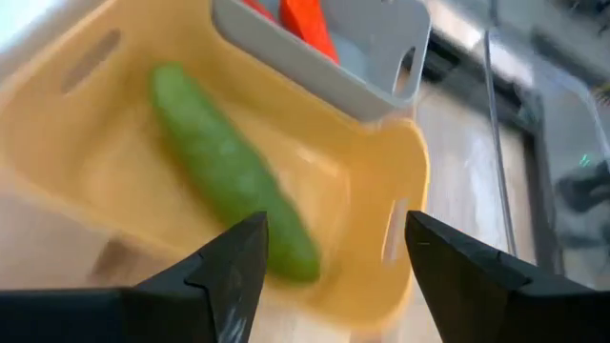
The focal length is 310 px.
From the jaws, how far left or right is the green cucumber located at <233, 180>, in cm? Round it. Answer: Left 6 cm
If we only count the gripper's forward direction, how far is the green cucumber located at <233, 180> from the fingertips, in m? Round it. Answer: Approx. 0.08 m
